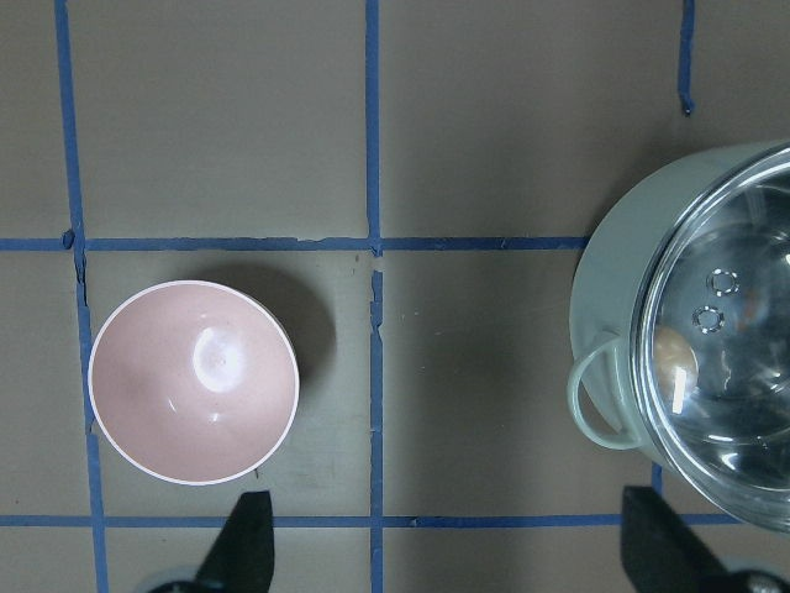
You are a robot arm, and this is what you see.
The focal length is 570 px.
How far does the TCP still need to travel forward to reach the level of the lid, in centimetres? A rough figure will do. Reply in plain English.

Around 28 centimetres forward.

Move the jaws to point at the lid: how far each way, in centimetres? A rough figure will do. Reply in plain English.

Move 22 centimetres to the right and 0 centimetres up to align with the lid.

